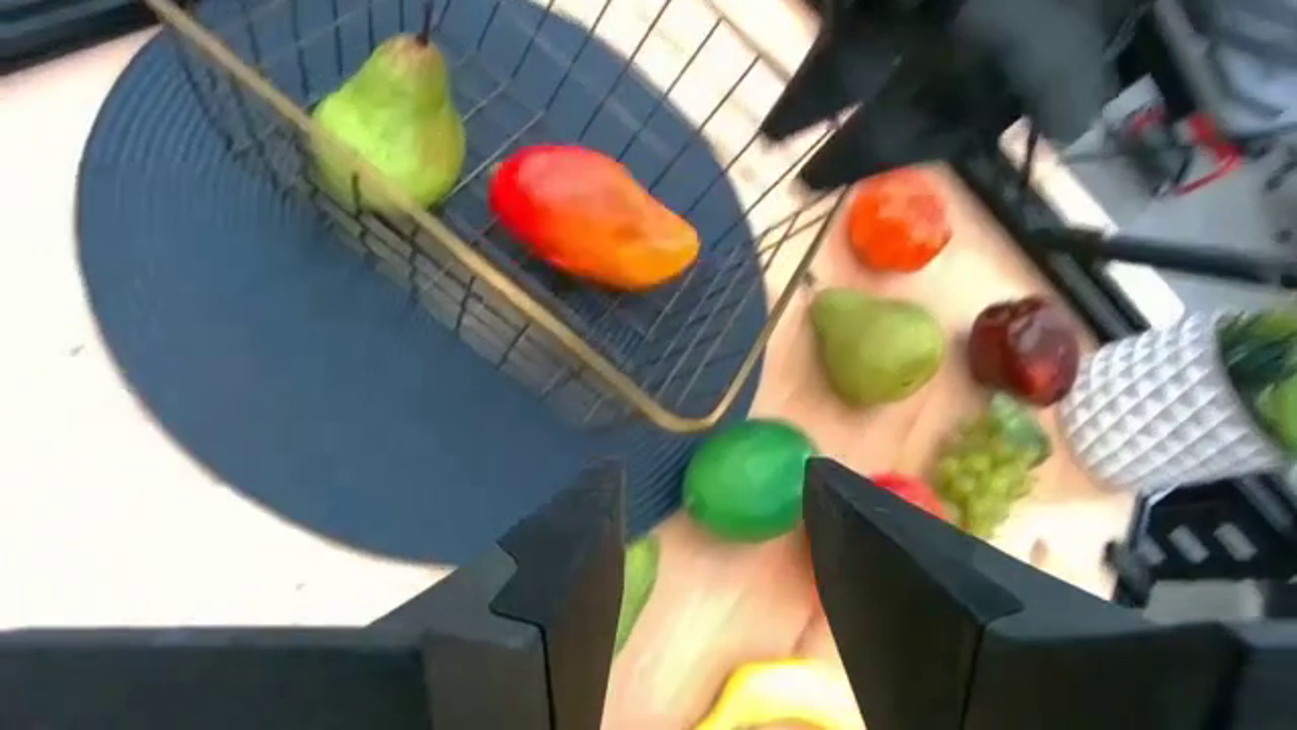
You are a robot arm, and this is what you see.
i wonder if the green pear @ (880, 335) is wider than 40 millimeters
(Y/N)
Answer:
Y
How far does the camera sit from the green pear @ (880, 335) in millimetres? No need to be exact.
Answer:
424 millimeters
